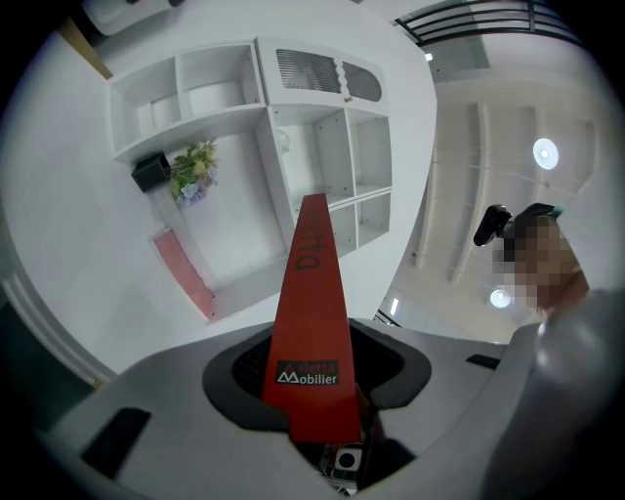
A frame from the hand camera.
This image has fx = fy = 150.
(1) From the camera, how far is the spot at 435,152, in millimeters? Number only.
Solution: 2910
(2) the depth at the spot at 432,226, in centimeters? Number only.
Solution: 393.5
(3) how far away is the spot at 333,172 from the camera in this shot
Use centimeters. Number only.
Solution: 69.0
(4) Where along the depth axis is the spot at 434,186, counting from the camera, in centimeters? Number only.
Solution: 341.6
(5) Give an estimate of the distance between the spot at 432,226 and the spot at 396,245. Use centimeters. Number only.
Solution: 374.6
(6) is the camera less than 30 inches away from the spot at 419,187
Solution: No.
